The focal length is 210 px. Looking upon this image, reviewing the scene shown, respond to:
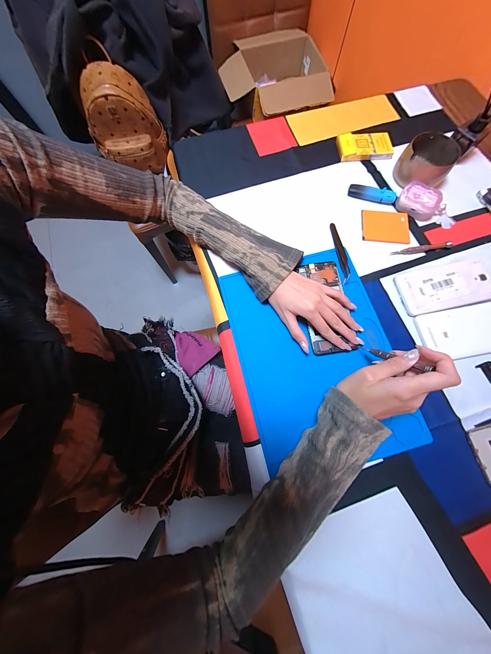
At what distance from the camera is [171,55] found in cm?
69.9

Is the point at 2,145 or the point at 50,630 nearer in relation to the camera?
the point at 50,630

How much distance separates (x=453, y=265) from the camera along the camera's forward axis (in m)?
0.351

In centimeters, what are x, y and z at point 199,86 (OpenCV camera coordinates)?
(-16.7, -88.1, 77.9)

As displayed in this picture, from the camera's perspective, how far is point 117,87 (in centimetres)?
59.2

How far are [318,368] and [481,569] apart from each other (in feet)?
0.969

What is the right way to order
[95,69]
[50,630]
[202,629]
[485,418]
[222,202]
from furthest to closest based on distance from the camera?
[95,69] > [222,202] > [485,418] > [202,629] > [50,630]

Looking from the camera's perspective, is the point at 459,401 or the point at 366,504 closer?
the point at 366,504

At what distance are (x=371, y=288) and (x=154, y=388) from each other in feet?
1.370

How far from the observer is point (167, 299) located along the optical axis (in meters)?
1.191

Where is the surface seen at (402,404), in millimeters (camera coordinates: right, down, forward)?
(159, 78, 216)

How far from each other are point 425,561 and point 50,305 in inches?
20.32

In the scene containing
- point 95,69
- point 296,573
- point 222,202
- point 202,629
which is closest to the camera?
point 202,629

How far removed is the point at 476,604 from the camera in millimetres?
245

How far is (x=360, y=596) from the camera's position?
24.6 cm

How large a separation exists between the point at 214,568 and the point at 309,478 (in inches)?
5.45

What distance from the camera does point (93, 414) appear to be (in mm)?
271

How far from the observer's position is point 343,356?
323mm

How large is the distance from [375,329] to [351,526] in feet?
0.869

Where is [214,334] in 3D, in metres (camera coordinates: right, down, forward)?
(-0.096, 0.022, 0.671)

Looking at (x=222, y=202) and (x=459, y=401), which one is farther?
(x=222, y=202)

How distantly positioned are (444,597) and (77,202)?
63.5 cm

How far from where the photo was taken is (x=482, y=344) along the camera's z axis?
1.068 feet
